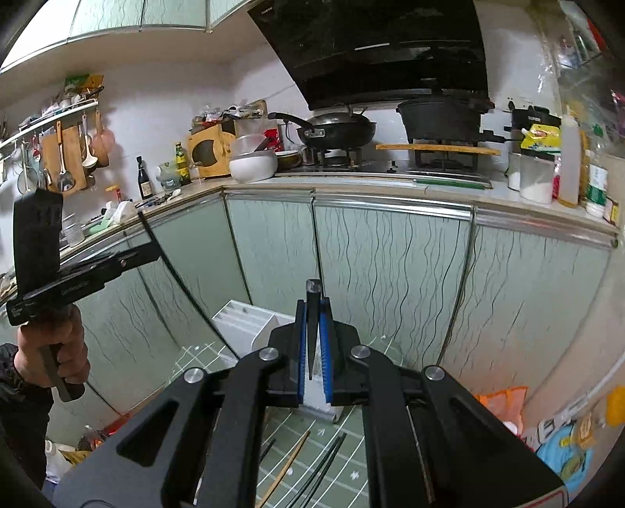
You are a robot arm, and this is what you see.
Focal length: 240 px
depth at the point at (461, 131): 55.0 centimetres
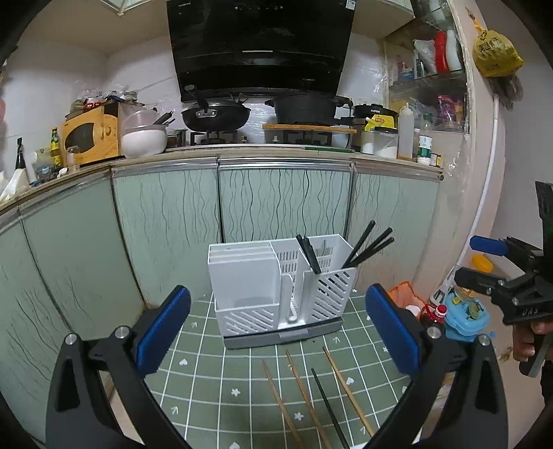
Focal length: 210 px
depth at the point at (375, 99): 105.4 centimetres
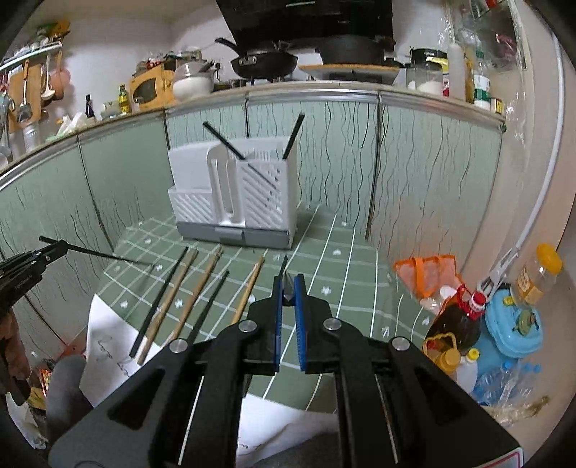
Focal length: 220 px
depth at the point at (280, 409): 16.9 centimetres
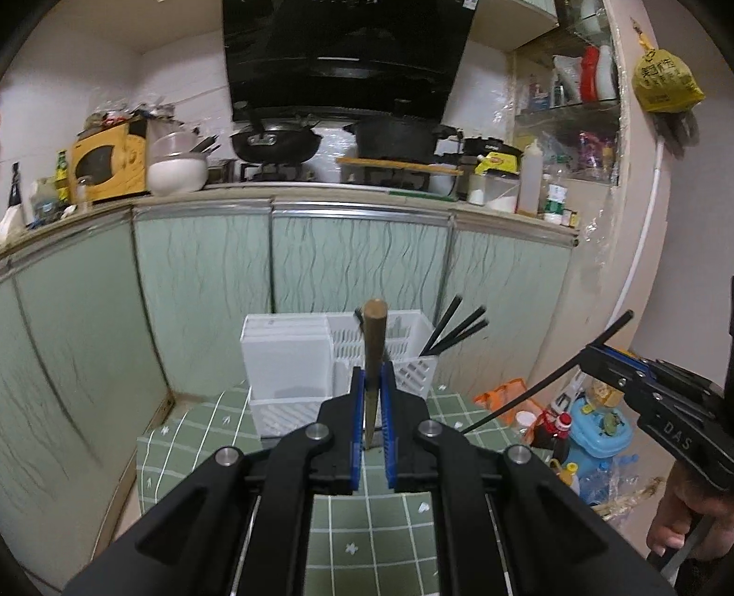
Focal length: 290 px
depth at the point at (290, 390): 33.2 centimetres
